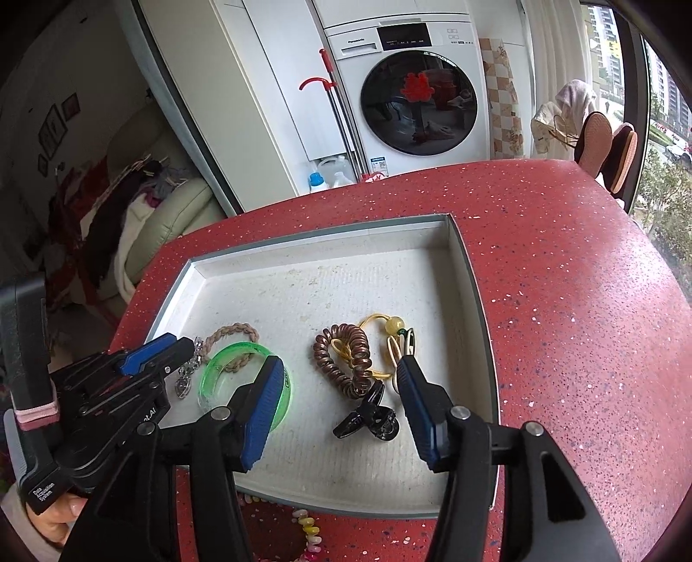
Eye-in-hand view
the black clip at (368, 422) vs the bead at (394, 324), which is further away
the bead
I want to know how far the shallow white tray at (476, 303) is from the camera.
~14.9 cm
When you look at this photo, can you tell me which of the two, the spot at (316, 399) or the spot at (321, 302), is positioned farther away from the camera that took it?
the spot at (321, 302)
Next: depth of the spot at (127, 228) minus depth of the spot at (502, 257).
~58.9 cm
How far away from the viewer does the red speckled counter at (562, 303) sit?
~15.6 cm
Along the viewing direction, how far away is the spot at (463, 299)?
~17.7 cm
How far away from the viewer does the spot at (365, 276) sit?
~23.0 cm
